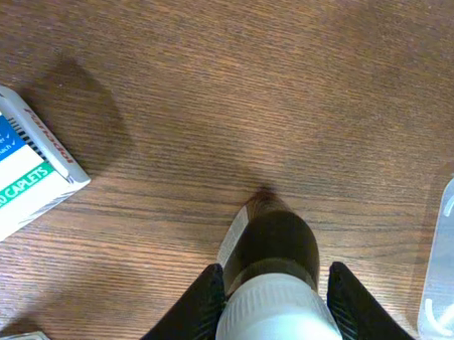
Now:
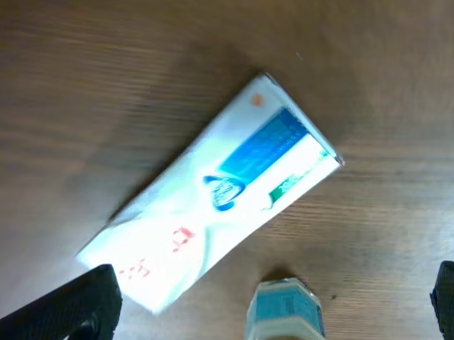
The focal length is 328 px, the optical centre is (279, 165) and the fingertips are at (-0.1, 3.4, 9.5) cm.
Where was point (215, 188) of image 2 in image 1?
out of view
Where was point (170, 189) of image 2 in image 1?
out of view
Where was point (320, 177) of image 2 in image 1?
[50, 197]
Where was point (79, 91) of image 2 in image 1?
out of view
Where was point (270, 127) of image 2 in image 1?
out of view
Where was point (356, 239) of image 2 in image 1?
[118, 283]
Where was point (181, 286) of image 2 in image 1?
out of view
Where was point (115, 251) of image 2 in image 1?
out of view
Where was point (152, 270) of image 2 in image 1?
out of view
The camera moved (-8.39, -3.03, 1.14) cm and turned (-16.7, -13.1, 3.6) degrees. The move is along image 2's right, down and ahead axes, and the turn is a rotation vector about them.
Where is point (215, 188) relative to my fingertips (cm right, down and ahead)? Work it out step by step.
Same point in image 1: out of view, so can't triangulate
Depth: about 14.2 cm
Right of the camera = (x - centre x) * depth / focal length = (215 - 279) * 14.2 / 328 = -2.8 cm
Down from the camera = (y - centre y) * depth / focal length = (188 - 165) * 14.2 / 328 = 1.0 cm
Offset = (right, down, depth) - fingertips = (-2.8, 1.0, 14.2) - (-0.1, 3.4, 9.5) = (-2.7, -2.4, 4.7) cm
Between the fingers? no
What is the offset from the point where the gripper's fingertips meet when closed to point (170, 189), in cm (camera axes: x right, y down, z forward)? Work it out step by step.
Same point in image 1: out of view, so can't triangulate
Depth: about 14.6 cm
Right of the camera = (x - centre x) * depth / focal length = (170 - 279) * 14.6 / 328 = -4.9 cm
Down from the camera = (y - centre y) * depth / focal length = (189 - 165) * 14.6 / 328 = 1.1 cm
Offset = (right, down, depth) - fingertips = (-4.9, 1.1, 14.6) - (-0.1, 3.4, 9.5) = (-4.8, -2.3, 5.1) cm
Between the fingers? no
